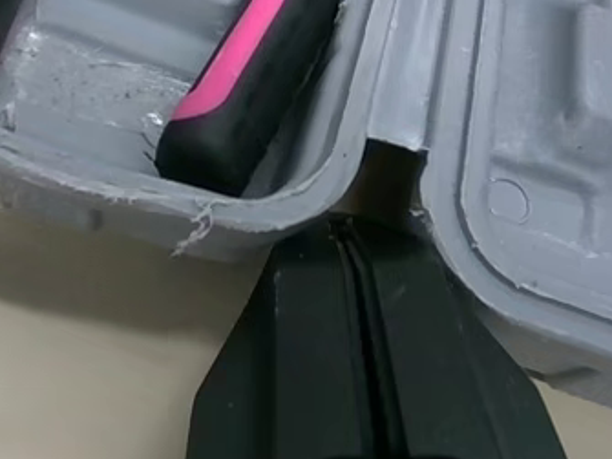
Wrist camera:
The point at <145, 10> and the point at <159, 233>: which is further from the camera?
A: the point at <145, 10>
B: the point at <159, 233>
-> A
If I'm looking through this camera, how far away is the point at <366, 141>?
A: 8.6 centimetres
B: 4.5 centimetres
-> A
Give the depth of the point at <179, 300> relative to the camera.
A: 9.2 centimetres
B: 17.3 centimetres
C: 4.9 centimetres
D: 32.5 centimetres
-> A
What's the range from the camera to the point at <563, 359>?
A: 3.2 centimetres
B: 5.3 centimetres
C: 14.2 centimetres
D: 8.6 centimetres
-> D
